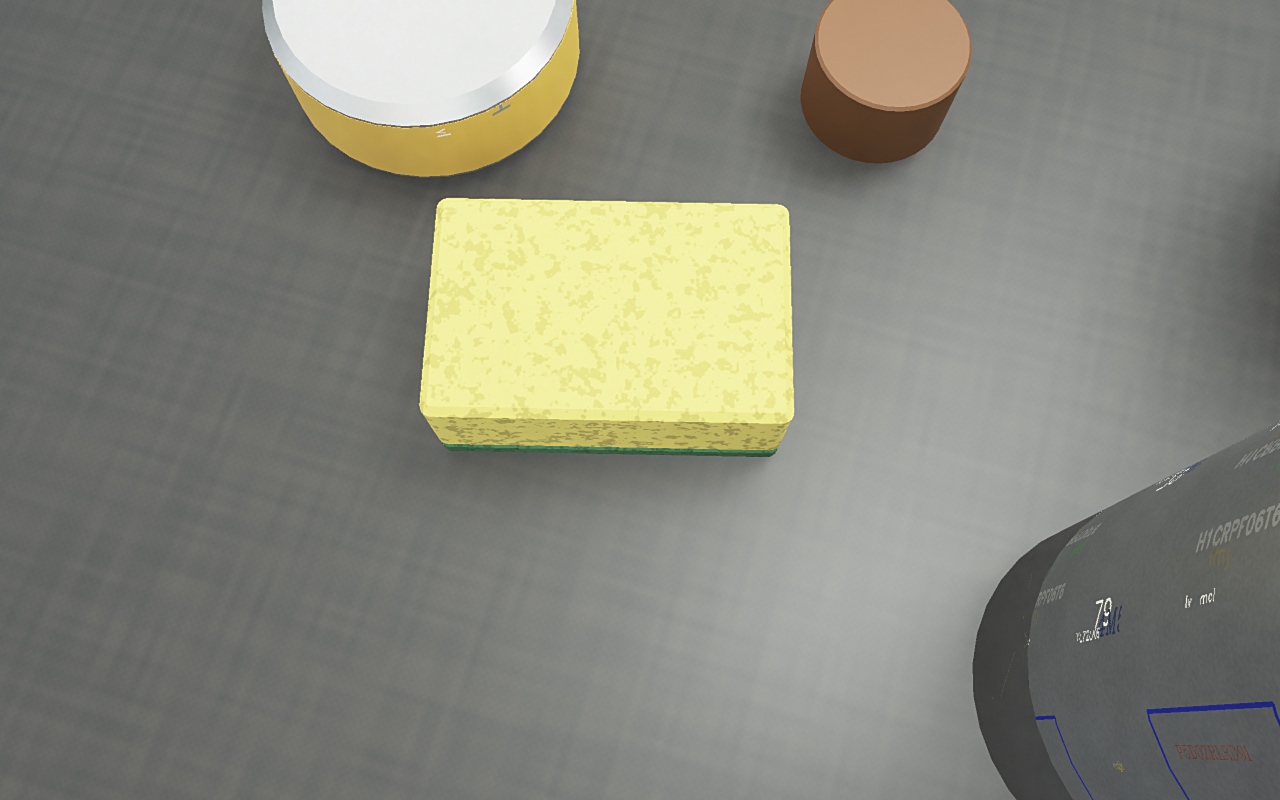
- Which one is more in the foreground, the spot at (1131, 235) or the spot at (668, 385)? Format: JSON
- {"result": "spot at (668, 385)"}
- The cylinder at (883, 75) — depth? In m, please. Format: JSON
- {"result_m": 0.287}
- From the camera, how far is the sponge at (609, 328)? In m, please. Format: JSON
- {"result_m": 0.258}
